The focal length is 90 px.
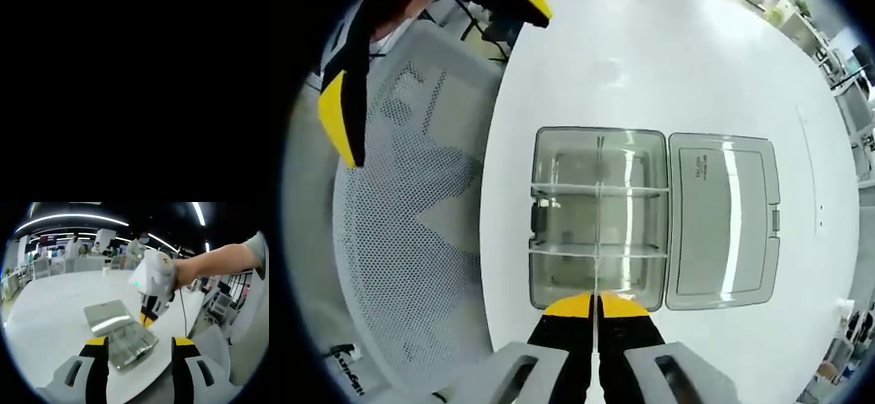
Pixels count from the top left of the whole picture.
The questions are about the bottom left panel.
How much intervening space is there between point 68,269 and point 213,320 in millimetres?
3739

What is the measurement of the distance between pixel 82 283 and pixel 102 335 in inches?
22.80

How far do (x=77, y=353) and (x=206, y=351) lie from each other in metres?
0.397

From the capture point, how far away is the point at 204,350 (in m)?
0.190

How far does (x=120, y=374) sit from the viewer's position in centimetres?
17.7

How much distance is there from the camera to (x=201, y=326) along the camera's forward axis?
1.731 meters

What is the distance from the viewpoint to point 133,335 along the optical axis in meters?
0.269

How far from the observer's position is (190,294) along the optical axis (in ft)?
3.339

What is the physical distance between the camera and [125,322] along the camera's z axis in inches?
12.63

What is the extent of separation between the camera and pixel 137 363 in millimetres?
222

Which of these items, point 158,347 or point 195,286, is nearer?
point 158,347

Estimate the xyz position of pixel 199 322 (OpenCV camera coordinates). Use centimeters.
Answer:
(160.0, 61.1, 185.5)

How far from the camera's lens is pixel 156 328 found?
1.241 ft

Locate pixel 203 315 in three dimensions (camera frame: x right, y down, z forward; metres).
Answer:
(2.057, 0.492, 2.246)

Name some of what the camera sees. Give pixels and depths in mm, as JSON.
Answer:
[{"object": "table", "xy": [63, 298], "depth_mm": 389}, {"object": "box", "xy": [126, 347], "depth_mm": 213}]

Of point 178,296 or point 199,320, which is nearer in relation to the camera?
point 178,296

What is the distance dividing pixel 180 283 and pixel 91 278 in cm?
81.3
